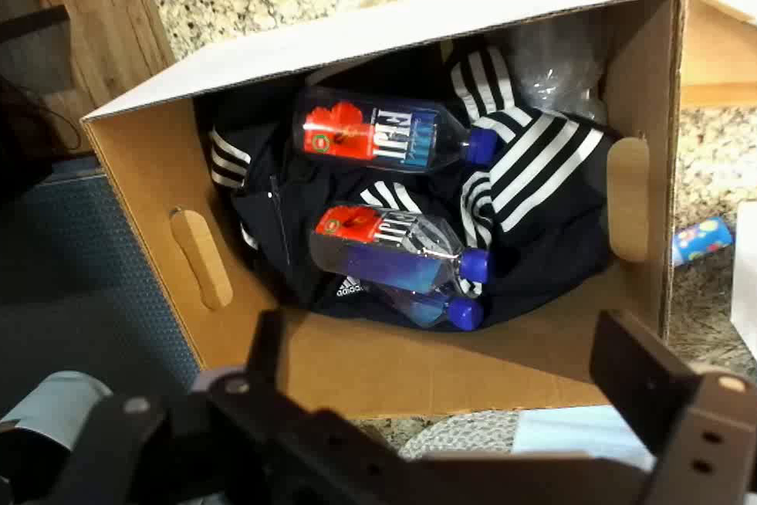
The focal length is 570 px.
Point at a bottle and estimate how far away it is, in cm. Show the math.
Pixel: (392, 133)
Edges: (390, 170), (399, 99)
Apparent span = √((399 - 390)² + (170 - 99)²) = 72 px
True span ≈ 6.1 cm
Depth = focal length × true span / apparent span = 570 × 6.1 / 72 = 48.3 cm
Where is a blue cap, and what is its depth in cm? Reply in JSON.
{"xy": [464, 311], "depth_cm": 54.1}
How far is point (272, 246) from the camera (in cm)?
56.9
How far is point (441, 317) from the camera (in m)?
0.58
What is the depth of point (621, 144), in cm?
41.1
